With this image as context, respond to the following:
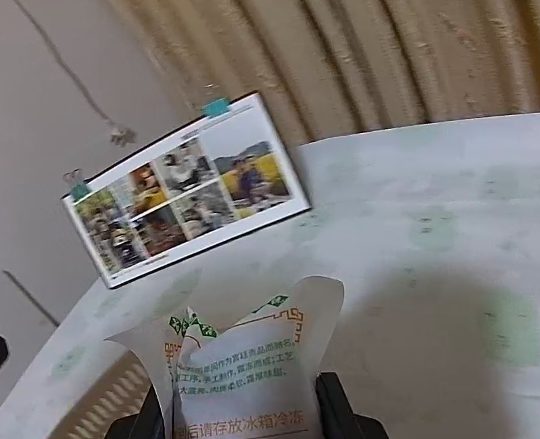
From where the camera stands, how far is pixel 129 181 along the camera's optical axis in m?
0.47

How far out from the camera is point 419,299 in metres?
0.28

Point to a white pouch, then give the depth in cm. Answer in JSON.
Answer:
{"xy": [248, 426], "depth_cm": 9.9}

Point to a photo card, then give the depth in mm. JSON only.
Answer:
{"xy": [181, 200], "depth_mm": 470}

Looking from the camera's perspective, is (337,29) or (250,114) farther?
(337,29)

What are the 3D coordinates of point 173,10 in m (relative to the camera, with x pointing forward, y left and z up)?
(1.001, 0.254, 0.586)

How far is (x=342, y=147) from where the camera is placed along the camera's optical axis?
491mm

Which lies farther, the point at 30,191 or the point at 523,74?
the point at 30,191

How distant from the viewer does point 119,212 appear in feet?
1.59

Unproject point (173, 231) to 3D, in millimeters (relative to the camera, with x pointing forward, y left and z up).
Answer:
(482, 116, -14)

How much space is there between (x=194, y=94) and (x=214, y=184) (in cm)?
79.2

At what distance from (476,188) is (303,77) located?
2.161ft

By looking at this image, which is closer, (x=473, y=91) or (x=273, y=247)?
(x=273, y=247)

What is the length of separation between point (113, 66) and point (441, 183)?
0.99 metres

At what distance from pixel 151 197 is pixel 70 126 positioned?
0.66m

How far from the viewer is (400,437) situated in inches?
7.96

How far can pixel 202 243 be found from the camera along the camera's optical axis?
1.574 feet

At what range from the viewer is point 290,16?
0.83 meters

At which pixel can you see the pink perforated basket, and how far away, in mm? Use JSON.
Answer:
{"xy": [95, 413], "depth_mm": 241}

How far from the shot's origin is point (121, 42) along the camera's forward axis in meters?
1.07
